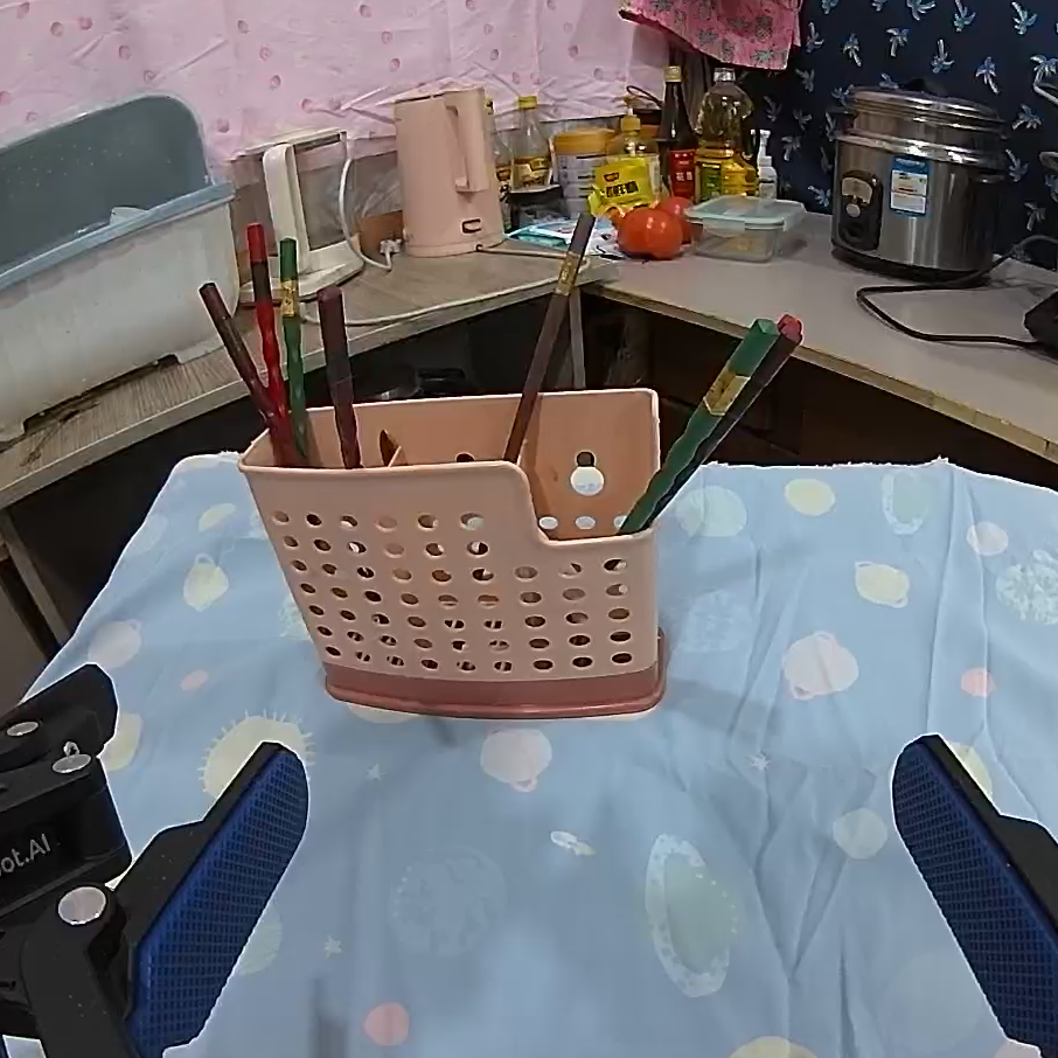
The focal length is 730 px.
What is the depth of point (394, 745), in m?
0.35
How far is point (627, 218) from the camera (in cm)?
95.4
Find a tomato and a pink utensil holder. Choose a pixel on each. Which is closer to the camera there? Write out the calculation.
Tomato: pixel (651, 230), depth ≈ 94.7 cm
Pink utensil holder: pixel (456, 583), depth ≈ 31.7 cm
Comparison: 31.7 < 94.7
Closer: pink utensil holder
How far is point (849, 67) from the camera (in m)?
1.02
